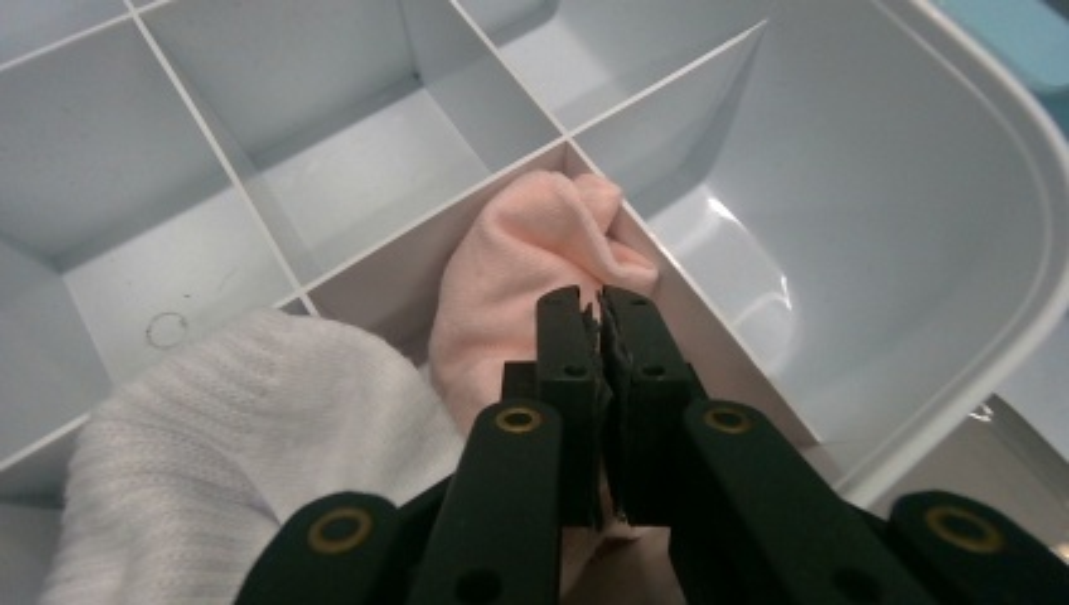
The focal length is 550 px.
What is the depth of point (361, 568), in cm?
4.6
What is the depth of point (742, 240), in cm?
16.6
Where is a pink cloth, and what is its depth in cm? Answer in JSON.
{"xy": [535, 248], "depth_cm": 10.9}
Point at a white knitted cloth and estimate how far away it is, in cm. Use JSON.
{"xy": [283, 414], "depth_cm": 8.4}
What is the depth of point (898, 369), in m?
0.101
